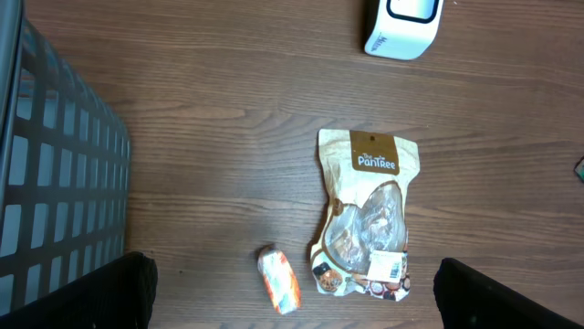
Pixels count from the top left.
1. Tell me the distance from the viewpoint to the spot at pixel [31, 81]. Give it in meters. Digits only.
0.158
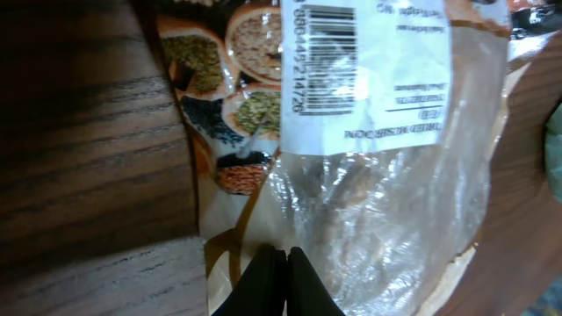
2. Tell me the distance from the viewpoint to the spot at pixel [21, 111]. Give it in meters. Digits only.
0.059
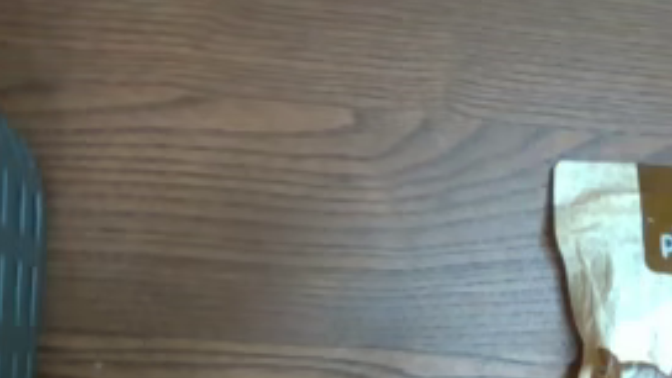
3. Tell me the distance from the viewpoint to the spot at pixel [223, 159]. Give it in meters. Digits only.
0.422
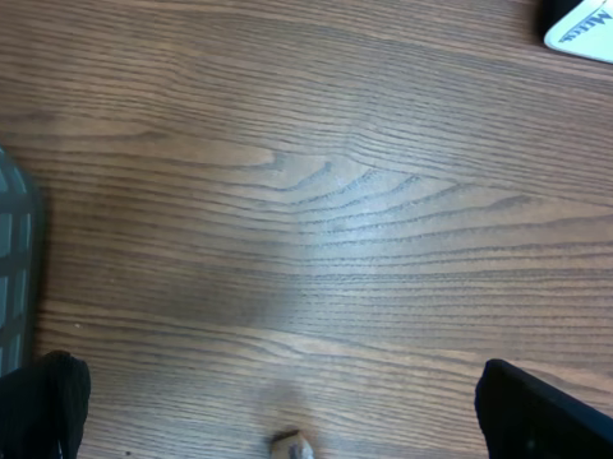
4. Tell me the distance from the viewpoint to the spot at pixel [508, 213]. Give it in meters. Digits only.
0.305
